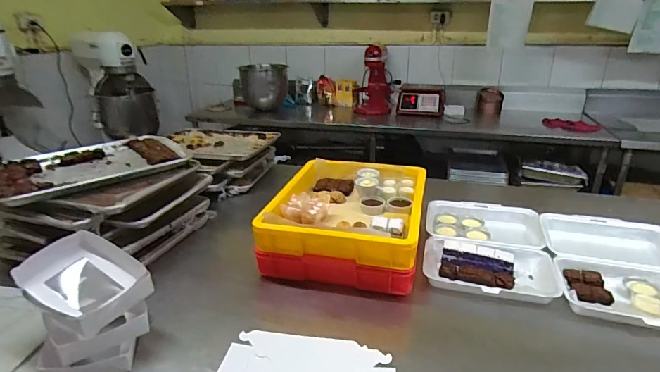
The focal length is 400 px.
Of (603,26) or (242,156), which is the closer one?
(242,156)

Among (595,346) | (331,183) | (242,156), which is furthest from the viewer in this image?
(242,156)

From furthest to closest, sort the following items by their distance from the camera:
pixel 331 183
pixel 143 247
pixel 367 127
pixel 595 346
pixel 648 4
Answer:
pixel 367 127, pixel 648 4, pixel 331 183, pixel 143 247, pixel 595 346

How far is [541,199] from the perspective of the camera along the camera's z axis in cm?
220.4

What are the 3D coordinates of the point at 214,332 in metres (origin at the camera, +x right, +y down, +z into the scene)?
(-0.219, 0.278, 0.757)

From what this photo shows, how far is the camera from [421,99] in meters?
2.572

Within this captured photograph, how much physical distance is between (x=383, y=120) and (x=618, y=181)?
1.407 meters

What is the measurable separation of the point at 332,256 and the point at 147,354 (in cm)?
38.7

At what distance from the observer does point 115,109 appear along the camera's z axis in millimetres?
2511

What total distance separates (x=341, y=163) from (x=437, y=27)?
1.908 metres

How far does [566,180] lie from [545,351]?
6.106 feet

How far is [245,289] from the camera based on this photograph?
0.886 metres

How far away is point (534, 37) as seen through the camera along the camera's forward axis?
2419 mm

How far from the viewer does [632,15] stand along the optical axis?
2068mm

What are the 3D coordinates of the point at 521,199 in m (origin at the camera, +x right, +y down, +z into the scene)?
(1.068, 0.076, 2.223)

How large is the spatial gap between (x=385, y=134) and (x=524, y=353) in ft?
7.068

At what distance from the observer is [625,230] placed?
102.3 centimetres

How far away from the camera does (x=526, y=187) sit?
7.266 ft

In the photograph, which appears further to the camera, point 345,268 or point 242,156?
point 242,156

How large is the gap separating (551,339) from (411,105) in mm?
2012

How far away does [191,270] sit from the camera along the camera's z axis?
3.178 ft

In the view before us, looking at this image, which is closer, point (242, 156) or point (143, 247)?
point (143, 247)

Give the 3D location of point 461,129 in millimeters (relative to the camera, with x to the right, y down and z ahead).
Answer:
(865, -371, 2618)
